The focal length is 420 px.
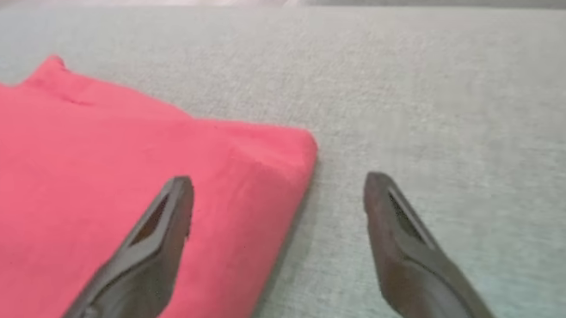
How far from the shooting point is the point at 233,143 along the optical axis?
161 mm

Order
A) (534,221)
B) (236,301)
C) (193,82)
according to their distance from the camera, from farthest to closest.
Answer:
1. (193,82)
2. (534,221)
3. (236,301)

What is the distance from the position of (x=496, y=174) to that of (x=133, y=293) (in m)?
0.149

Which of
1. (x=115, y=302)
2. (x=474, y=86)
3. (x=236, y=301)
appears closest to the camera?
(x=115, y=302)

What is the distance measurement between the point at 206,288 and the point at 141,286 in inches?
2.00

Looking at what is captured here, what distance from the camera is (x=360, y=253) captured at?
0.505ft

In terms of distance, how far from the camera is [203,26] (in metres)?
0.325

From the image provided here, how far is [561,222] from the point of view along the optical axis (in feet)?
0.501

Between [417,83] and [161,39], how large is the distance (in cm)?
19.3

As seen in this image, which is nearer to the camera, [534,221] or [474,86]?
[534,221]

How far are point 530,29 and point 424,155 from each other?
0.143 metres

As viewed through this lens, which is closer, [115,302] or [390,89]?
[115,302]

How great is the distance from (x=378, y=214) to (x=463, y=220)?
0.078m

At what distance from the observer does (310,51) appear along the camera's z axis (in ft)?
0.886

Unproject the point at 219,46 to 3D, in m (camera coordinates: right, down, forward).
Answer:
(-0.044, -0.078, 0.293)

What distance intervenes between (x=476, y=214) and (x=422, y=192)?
0.069 feet

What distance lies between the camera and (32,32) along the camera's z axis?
37.7 centimetres

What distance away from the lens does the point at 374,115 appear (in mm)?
209

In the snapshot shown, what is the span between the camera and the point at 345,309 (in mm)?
141

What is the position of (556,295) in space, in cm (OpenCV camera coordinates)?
(8.6, 4.3, 13.5)

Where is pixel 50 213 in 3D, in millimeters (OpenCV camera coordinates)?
(-82, 19, 146)

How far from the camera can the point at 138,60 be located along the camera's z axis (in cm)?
29.2

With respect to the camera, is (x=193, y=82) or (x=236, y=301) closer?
(x=236, y=301)
